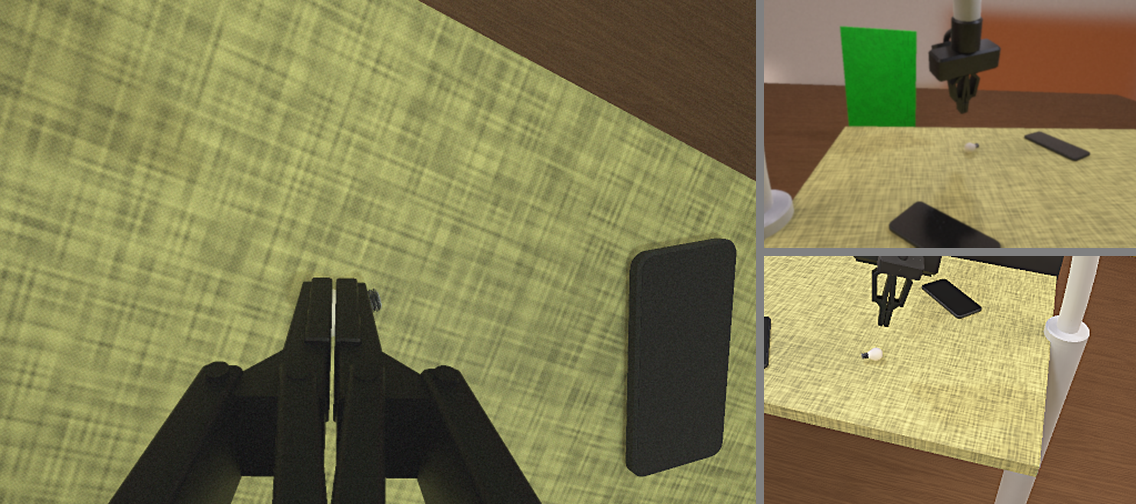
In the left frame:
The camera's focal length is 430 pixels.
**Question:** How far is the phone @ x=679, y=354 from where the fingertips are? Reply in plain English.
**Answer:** I estimate 26.1 cm.

